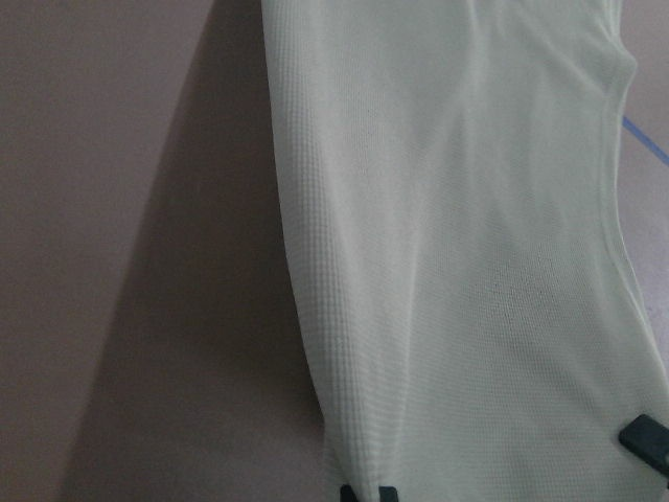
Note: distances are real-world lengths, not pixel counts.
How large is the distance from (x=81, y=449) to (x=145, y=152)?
4.93 inches

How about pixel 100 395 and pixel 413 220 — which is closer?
pixel 100 395

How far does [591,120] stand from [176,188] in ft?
1.137

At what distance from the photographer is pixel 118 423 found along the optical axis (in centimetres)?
19.9

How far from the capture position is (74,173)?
0.653ft

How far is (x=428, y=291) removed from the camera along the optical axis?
0.283 meters

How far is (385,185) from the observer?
0.276m

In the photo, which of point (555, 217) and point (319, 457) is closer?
point (319, 457)

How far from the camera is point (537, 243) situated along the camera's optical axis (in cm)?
34.6

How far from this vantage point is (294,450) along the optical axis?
237mm

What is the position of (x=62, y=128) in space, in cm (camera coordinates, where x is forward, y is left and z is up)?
(19.8, 11.2, 5.1)

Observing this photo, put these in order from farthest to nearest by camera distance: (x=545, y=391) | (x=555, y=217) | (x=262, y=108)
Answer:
(x=555, y=217)
(x=545, y=391)
(x=262, y=108)

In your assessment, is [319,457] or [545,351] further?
[545,351]

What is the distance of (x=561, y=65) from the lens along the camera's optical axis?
38.7 cm

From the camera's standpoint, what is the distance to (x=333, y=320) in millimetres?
166

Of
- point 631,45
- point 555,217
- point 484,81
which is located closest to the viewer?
point 484,81

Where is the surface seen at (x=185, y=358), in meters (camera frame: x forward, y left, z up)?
(0.215, 0.066, -0.046)

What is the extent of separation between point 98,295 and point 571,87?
0.377 m

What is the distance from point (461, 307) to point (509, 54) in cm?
19.5

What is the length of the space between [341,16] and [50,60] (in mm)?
152

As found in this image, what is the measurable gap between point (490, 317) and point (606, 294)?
0.120m

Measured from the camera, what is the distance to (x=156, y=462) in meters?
0.204

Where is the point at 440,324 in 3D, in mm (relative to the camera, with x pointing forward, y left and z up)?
(283, -61, -41)
